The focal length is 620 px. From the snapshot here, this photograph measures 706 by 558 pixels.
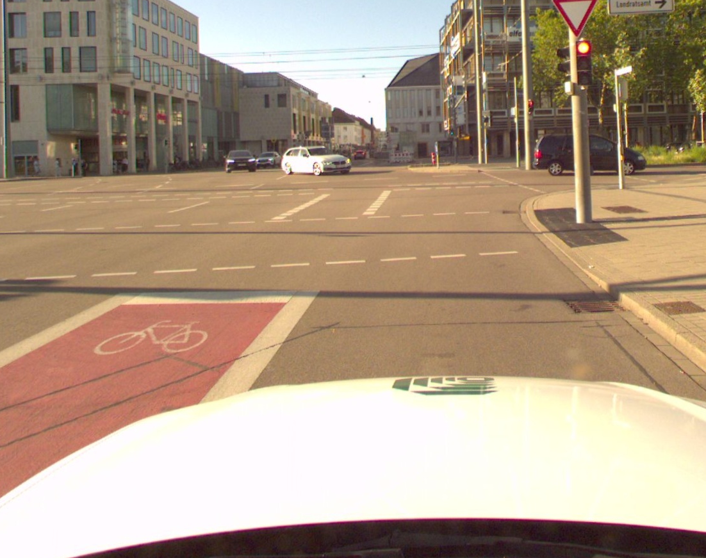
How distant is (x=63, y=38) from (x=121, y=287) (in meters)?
64.9

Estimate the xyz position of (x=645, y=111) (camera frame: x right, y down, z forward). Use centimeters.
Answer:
(3141, -1715, 6115)

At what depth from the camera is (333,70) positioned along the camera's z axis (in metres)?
32.7

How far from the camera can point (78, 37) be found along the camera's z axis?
204ft

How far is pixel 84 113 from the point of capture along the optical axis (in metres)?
65.7

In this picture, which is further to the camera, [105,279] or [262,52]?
[262,52]

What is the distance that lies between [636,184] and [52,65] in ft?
200

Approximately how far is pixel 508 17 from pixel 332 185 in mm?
47695

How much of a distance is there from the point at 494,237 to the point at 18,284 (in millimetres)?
6304

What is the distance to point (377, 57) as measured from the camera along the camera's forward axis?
116 feet

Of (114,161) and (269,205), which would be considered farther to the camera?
(114,161)

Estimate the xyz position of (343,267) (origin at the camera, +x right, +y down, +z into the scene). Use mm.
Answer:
(-75, -159, 7965)

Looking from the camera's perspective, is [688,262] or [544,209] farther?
[544,209]

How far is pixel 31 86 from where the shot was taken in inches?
2489

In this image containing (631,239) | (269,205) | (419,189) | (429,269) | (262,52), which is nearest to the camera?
(429,269)

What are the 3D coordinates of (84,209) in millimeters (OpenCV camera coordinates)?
(-7087, -1957, 17816)

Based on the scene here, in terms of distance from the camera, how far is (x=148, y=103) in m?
73.0

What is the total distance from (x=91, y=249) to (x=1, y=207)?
11474 mm

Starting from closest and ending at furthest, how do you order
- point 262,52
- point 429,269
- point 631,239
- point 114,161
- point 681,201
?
point 429,269 < point 631,239 < point 681,201 < point 262,52 < point 114,161

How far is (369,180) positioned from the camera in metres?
25.1

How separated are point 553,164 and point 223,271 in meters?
19.5

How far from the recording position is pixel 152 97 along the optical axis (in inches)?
2892

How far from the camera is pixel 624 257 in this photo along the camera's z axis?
24.8 feet
